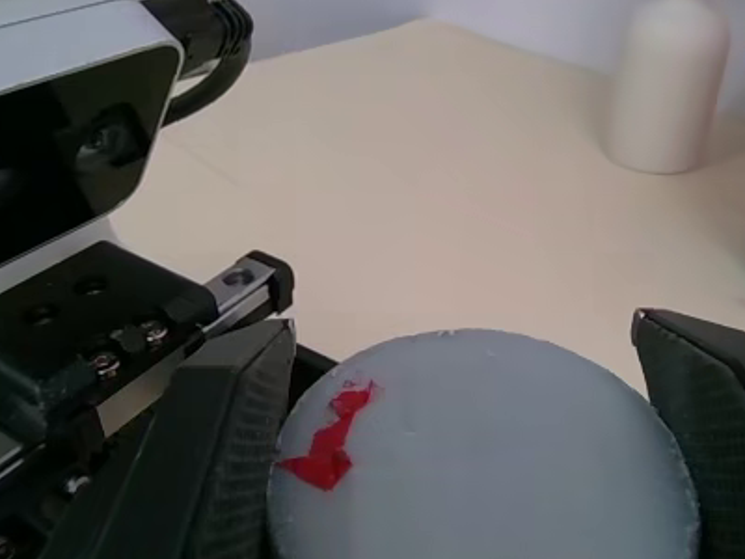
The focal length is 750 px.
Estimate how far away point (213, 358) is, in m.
0.085
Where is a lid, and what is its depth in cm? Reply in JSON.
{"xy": [481, 509], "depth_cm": 7.9}
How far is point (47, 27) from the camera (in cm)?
10.0
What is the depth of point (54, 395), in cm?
11.4
